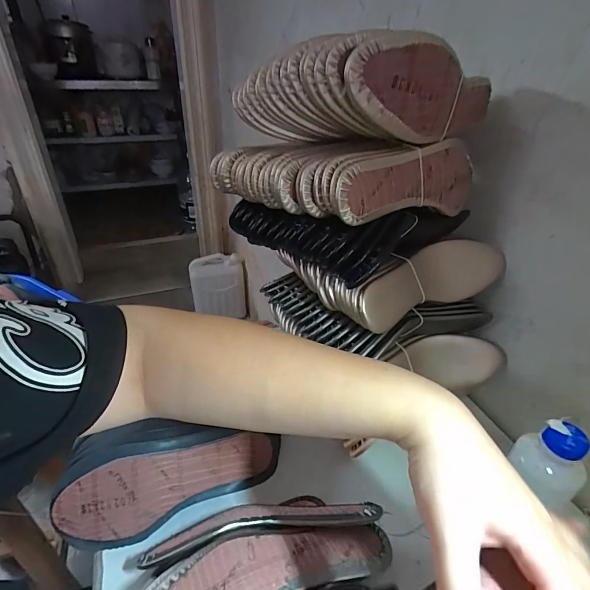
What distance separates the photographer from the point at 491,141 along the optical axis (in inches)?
17.18

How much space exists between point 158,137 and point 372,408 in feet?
8.679

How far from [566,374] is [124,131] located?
2.668 metres

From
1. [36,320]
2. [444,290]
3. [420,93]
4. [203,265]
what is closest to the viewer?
[36,320]

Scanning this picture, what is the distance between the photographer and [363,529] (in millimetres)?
365

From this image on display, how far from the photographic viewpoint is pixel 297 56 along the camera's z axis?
1.033ft

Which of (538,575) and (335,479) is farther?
(335,479)

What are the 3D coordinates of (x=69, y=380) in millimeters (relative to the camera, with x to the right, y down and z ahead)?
(-146, 55, 236)

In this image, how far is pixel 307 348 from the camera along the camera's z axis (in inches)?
10.62

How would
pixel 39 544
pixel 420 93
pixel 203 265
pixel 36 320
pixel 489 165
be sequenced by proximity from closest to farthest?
pixel 36 320
pixel 420 93
pixel 489 165
pixel 39 544
pixel 203 265

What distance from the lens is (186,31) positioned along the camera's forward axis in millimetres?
1637

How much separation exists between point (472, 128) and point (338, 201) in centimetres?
21.9

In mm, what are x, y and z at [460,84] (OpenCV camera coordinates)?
(148, -188, 327)

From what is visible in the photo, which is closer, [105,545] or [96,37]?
[105,545]

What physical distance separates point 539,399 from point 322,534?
0.311 metres

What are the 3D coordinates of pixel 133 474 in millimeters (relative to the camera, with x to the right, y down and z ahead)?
(-173, 192, 391)

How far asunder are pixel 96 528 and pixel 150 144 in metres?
2.545

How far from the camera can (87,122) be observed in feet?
7.417

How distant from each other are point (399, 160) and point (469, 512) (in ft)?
0.917

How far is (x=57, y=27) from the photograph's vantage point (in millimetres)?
1945

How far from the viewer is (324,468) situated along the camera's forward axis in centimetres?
48.2

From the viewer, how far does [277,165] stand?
0.351 metres

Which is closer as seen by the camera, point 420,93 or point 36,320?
point 36,320
